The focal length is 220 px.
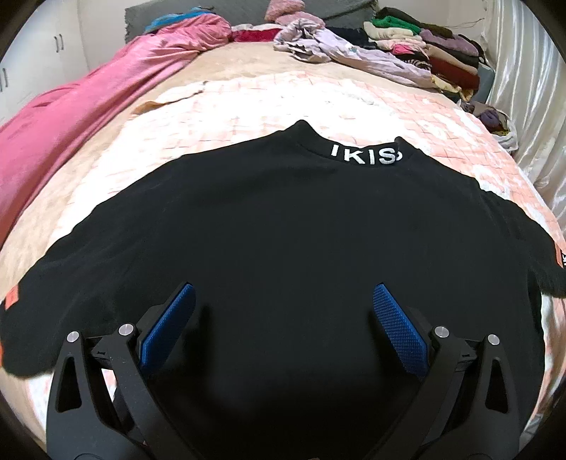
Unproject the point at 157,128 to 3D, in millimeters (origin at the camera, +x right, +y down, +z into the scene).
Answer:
(-197, -153, 276)

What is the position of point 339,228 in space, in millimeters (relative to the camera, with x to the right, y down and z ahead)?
(42, 2, 158)

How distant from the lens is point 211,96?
0.348 meters

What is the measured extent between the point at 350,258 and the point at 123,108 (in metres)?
0.610

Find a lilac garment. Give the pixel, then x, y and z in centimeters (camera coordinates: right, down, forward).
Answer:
(339, 46), at (21.1, -66.7, 58.7)

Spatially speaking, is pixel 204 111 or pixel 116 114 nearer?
pixel 204 111

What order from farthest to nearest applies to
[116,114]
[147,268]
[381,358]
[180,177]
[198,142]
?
[116,114]
[198,142]
[180,177]
[147,268]
[381,358]

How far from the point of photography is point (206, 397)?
8.9 cm

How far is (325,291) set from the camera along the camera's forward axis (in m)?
0.131

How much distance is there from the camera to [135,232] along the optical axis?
0.474 ft

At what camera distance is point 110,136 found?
0.956ft

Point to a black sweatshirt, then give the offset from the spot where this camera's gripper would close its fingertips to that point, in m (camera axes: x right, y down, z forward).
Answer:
(283, 230), offset (0.000, -0.031, 0.024)

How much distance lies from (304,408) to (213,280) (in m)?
0.098

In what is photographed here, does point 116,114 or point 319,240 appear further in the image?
point 116,114

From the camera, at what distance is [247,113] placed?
29.4cm

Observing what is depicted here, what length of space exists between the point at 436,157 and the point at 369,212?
0.199 metres

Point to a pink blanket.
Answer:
[71, 113]

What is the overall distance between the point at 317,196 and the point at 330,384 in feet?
0.451

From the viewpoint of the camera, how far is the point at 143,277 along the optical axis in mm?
122

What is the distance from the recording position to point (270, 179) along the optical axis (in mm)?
178
